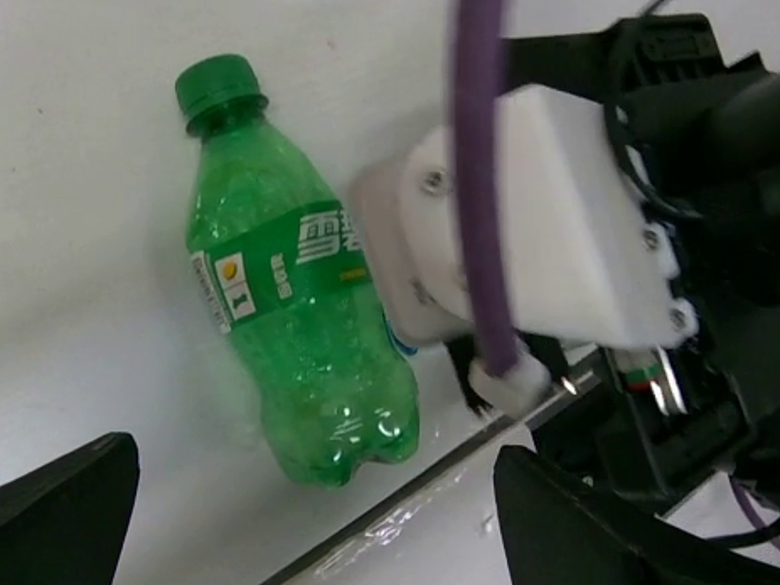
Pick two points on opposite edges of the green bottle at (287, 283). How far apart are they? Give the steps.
Physical size ≈ 15.3 cm
Edges: (195, 66), (364, 461)
Apparent size = √((364 − 195)² + (461 − 66)²) = 430 px
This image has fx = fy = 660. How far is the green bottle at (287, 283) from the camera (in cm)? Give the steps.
Depth = focal length × physical size / apparent size = 660 × 15.3 / 430 = 23.5 cm
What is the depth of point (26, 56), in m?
0.226
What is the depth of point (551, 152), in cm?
12.2
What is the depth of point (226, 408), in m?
0.277
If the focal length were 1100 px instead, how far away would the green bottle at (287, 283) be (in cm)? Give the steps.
Depth = focal length × physical size / apparent size = 1100 × 15.3 / 430 = 39.1 cm
